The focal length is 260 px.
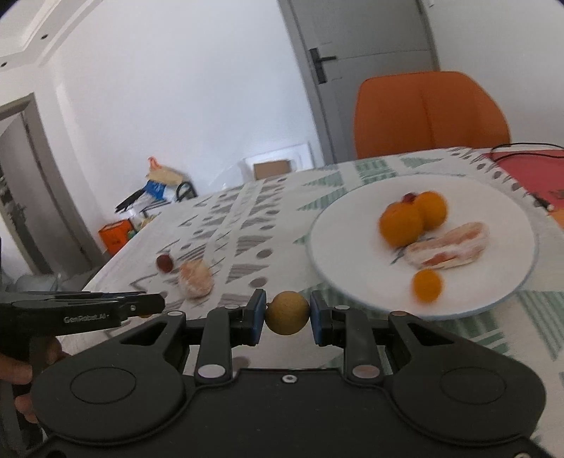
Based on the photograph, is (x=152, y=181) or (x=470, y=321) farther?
(x=152, y=181)

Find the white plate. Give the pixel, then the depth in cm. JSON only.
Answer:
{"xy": [352, 226], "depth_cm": 26.4}

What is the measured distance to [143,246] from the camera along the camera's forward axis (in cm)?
43.4

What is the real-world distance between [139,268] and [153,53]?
73.27 inches

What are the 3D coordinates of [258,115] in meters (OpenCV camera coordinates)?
(-0.202, -0.769, 1.593)

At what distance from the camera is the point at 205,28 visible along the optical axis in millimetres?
1282

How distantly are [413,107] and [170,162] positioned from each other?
177.7 cm

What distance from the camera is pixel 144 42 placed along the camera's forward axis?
4.361 feet

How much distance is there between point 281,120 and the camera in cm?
159.3

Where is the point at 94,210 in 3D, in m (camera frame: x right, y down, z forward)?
(-2.029, -0.237, 2.190)

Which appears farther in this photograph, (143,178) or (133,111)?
(143,178)

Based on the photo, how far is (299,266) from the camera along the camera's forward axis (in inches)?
10.34

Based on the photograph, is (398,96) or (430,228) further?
(398,96)

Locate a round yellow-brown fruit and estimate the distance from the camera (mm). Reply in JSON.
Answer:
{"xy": [287, 313], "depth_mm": 117}

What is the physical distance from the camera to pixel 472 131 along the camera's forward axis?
0.573m

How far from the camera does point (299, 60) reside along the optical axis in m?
1.355

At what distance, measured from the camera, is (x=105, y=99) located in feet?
5.205

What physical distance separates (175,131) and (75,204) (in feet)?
4.616

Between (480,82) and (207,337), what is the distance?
4.649ft
